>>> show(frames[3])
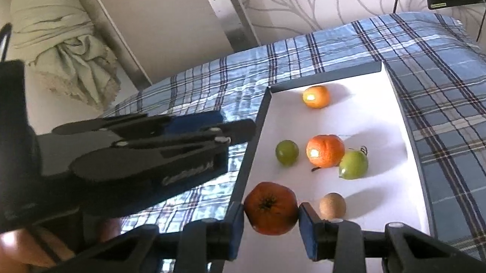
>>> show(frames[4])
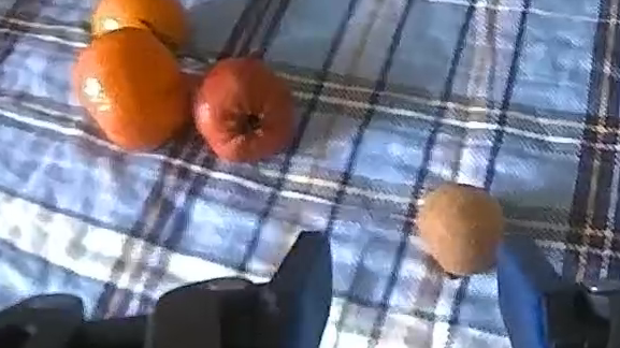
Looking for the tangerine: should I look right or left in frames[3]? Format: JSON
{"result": "right"}
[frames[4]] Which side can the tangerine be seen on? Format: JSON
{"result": "left"}
